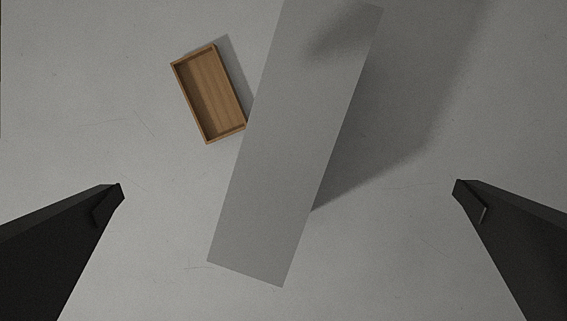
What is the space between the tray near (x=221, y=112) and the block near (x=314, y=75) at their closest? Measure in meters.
0.014 m
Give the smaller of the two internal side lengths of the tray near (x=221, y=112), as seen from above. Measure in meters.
0.032 m
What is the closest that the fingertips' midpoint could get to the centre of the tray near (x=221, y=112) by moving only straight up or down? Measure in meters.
0.077 m
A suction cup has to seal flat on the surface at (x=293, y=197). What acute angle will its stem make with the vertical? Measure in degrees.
0 deg
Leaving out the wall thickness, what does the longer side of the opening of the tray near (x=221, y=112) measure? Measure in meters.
0.062 m
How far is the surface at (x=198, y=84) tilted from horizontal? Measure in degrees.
0 deg
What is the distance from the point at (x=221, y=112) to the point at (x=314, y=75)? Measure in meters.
0.113 m
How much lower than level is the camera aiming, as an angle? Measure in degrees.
79 deg
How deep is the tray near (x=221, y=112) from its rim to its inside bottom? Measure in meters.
0.008 m
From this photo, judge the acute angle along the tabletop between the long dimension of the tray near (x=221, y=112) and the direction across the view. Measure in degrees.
68 deg
